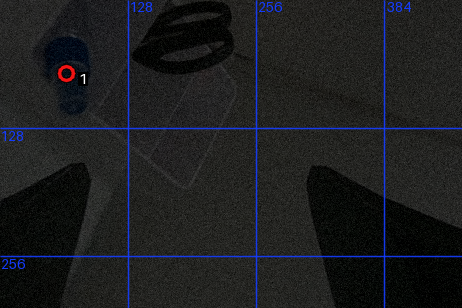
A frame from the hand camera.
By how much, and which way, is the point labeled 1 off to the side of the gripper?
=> 66 millimetres to the left
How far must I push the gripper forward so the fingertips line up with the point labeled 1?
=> 68 millimetres
